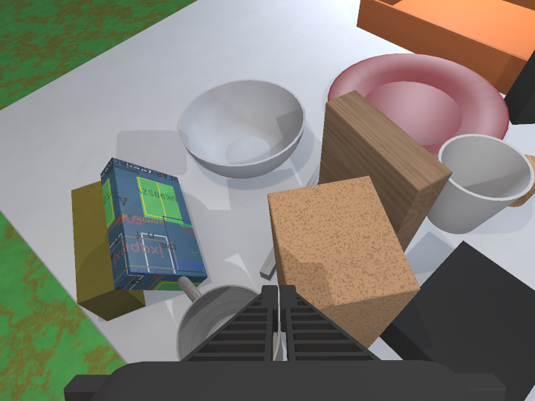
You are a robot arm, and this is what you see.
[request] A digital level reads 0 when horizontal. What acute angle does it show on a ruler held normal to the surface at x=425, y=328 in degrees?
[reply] 90 degrees
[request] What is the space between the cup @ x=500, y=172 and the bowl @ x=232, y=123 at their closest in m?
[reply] 0.146 m
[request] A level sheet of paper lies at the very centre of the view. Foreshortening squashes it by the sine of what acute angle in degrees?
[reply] 55 degrees
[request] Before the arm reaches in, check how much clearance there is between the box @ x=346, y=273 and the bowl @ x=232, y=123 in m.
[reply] 0.114 m
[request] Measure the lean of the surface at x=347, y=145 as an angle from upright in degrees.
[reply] 0 degrees
